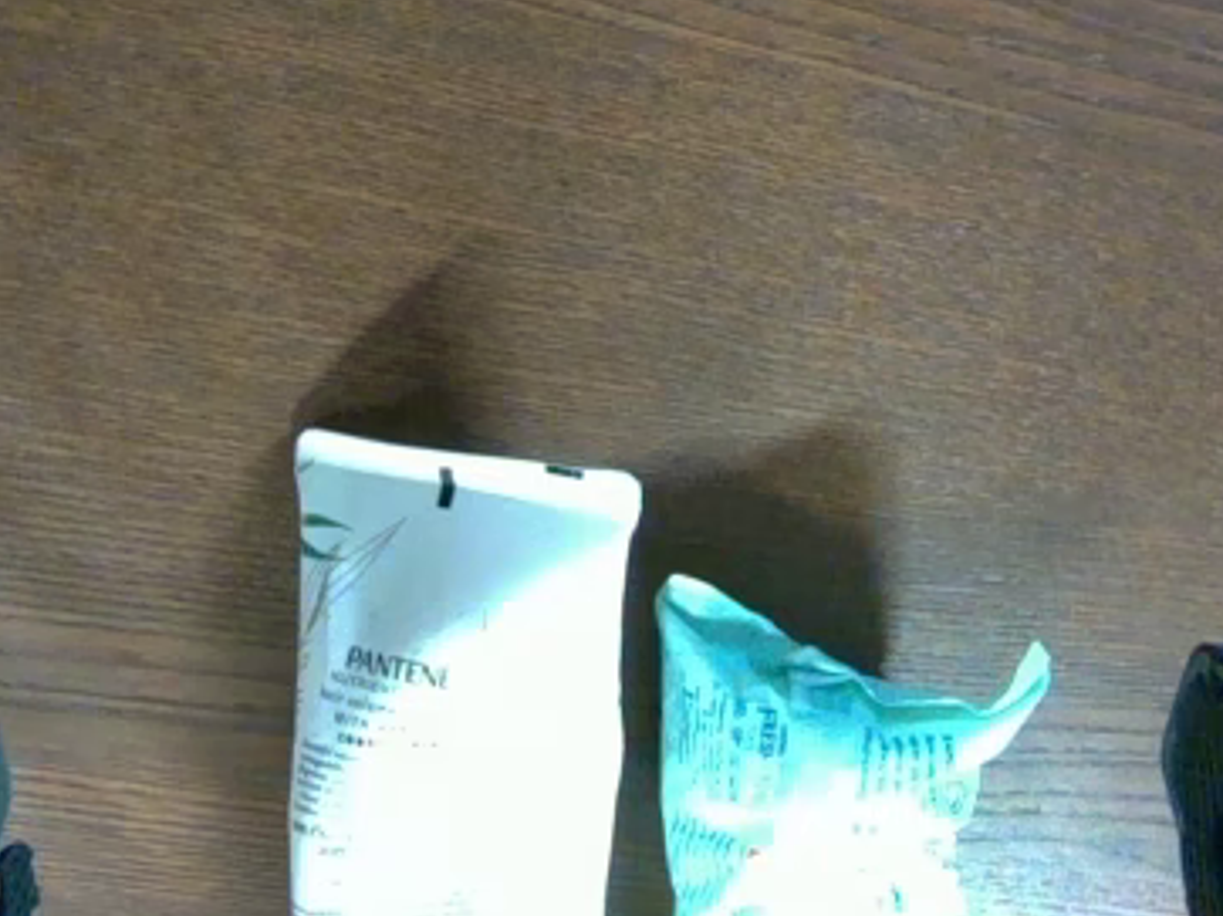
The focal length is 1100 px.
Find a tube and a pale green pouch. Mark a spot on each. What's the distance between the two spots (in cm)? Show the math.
Tube: at (464, 545), depth ≈ 20.4 cm
Pale green pouch: at (822, 762), depth ≈ 20.3 cm
Gap in the image plane ≈ 7.8 cm
Depth gap = 20.4 − 20.3 = 0.1 cm
Straight-line distance = √(gap in the image plane² + depth gap²) = √(7.8² + 0.1²) = 7.8 cm
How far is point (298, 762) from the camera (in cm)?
20.7
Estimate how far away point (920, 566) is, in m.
0.25
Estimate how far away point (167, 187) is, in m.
0.22
